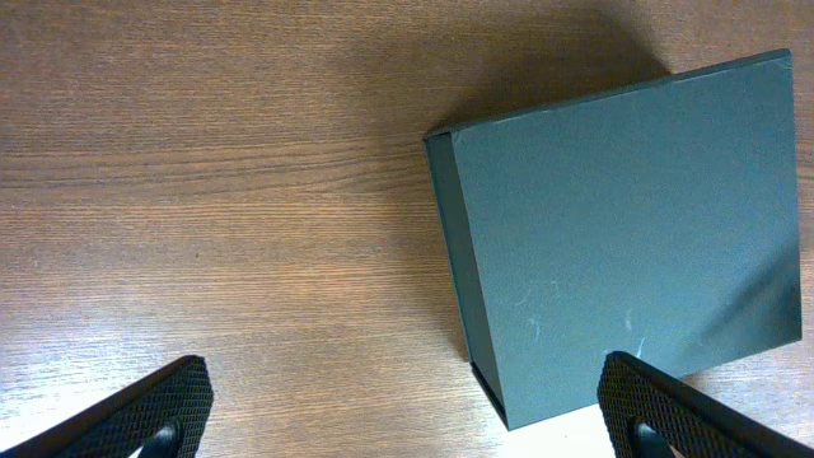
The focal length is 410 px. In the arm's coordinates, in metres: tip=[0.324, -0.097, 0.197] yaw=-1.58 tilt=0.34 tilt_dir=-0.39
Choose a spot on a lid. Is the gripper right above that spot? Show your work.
Lid: pixel (623, 229)
Spot straight below the gripper: (370, 236)
Error right in the picture ≈ 0.141 m
Error up in the picture ≈ 0.015 m
Picture right, in the arm's axes = (cos(yaw), sin(yaw)) = (cos(-1.58), sin(-1.58)) = (-0.009, -1.000)
Picture up, in the arm's axes = (-sin(yaw), cos(yaw)) = (1.000, -0.009)
Move = error right × picture right + error up × picture up = 0.141 × (-0.009, -1.000) + 0.015 × (1.000, -0.009) = (0.014, -0.141) m
Target = tip + move = (0.324, -0.097) + (0.014, -0.141) = (0.338, -0.238) m
Distance to move = √(0.014² + (-0.141)²) = 0.142 m
Lined up (within 0.02 m)? 0.142 ≥ 0.02, so no
